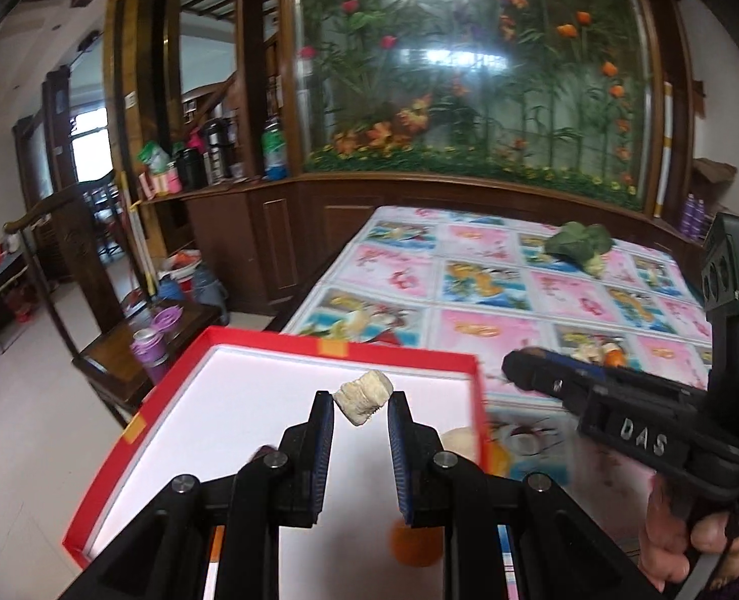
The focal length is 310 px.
Between the spot at pixel <109, 244> and the spot at pixel <583, 160>, the one more in the foreground is the spot at pixel <583, 160>.
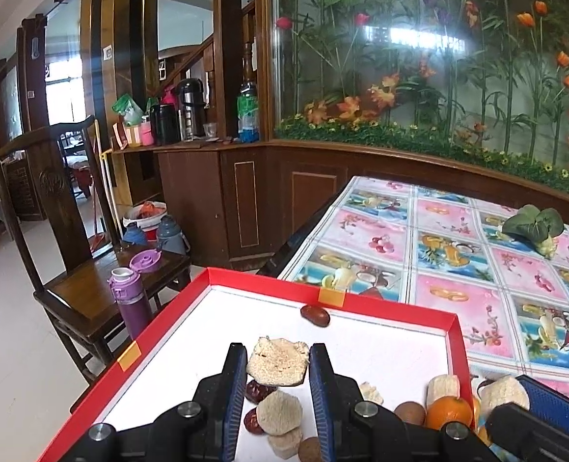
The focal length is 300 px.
Between the spot at pixel <51, 258> and the spot at pixel <336, 108>, the one more in the foreground is the spot at pixel <336, 108>.
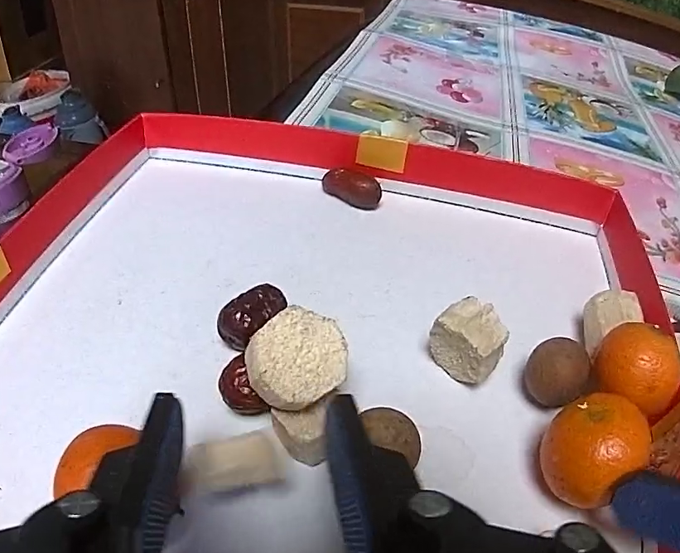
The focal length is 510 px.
Between the spot at pixel <326, 65> and the spot at pixel <427, 8>, the one more in the foreground is the spot at pixel <326, 65>.
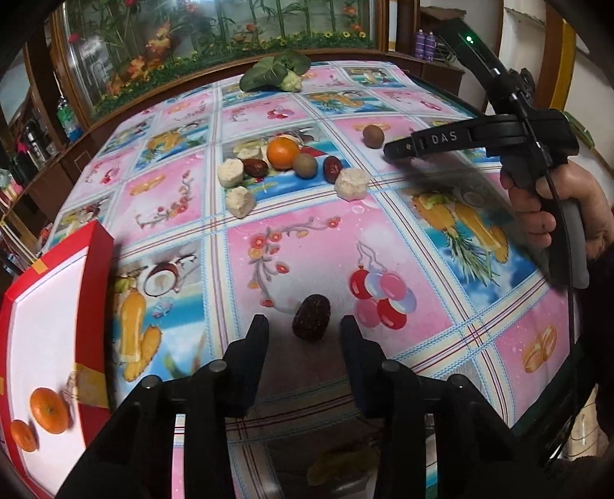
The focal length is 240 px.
Between the spot at pixel <462, 143> and the spot at pixel <196, 216>, the one more in the foreground is the spot at pixel <462, 143>.
